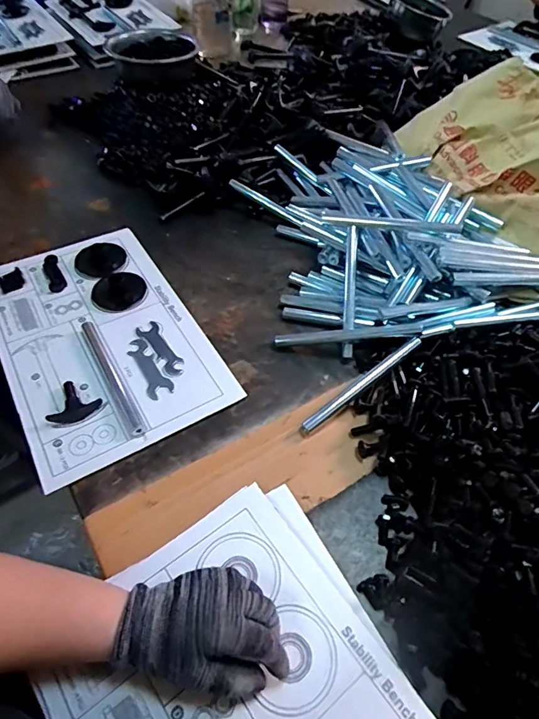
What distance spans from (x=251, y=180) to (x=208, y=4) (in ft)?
2.428

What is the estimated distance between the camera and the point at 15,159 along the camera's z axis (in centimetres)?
79.9

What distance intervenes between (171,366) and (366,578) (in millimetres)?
310

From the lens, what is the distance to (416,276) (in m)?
0.583

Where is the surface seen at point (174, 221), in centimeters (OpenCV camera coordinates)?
(-15.5, -22.6, 75.0)

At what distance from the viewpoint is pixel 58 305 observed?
615 millimetres

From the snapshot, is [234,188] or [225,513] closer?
[225,513]

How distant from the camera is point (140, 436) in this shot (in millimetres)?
492

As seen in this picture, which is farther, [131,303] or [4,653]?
[131,303]

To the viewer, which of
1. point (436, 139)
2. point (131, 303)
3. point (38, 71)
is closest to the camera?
point (131, 303)

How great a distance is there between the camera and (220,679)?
1.068 ft

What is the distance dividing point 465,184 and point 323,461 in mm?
457

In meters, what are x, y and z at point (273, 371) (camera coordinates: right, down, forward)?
(0.005, 0.014, 0.560)

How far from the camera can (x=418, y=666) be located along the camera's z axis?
1.240 feet

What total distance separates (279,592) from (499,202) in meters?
0.573

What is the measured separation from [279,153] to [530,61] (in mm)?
974

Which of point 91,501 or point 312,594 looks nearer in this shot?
point 312,594

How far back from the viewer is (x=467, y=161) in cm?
66.6

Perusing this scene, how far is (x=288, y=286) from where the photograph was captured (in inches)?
25.80

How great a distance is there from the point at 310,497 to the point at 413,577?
0.119 meters

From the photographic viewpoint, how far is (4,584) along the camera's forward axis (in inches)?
12.91

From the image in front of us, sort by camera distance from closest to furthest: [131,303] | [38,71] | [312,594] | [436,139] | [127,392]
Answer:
1. [312,594]
2. [127,392]
3. [131,303]
4. [436,139]
5. [38,71]

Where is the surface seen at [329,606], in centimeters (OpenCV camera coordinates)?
(5.1, 21.1, 39.1)
